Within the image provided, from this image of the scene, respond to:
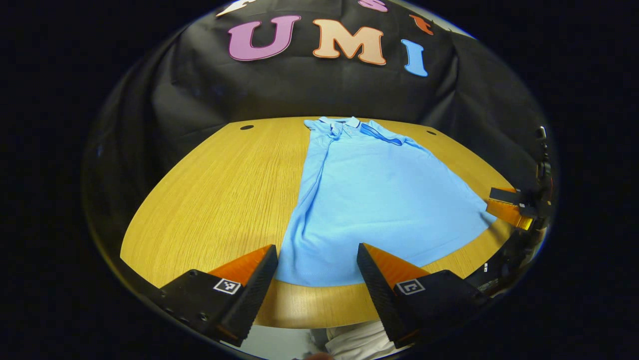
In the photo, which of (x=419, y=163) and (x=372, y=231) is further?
(x=419, y=163)

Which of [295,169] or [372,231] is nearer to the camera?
[372,231]

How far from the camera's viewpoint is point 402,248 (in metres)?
0.159

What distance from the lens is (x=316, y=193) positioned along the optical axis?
23.9 centimetres

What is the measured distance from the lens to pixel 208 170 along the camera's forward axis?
290 mm

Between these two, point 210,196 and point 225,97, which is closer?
point 210,196

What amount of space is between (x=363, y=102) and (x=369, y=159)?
1.567 feet

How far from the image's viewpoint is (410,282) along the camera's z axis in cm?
6.6

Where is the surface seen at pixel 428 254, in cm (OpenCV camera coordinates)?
(13.7, 10.1, 14.7)

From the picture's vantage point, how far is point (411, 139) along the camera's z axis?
0.413 m

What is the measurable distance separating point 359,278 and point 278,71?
2.469 ft

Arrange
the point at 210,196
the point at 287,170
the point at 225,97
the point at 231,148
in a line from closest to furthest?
the point at 210,196 → the point at 287,170 → the point at 231,148 → the point at 225,97

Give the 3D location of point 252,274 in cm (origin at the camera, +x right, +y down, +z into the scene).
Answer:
(-4.6, 7.2, 8.8)

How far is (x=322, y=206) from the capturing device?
21.8 cm

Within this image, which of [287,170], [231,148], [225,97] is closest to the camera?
[287,170]

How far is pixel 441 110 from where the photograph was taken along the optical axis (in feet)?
1.930

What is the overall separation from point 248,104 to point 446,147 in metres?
0.836

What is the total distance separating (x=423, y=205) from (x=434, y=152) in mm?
304

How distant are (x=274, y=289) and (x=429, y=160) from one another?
0.439 meters

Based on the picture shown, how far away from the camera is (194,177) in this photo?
0.875ft

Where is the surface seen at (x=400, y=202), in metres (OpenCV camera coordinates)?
(0.126, 0.033, 0.224)

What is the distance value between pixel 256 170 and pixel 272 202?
10.2cm

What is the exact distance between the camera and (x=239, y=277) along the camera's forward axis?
8.0 centimetres
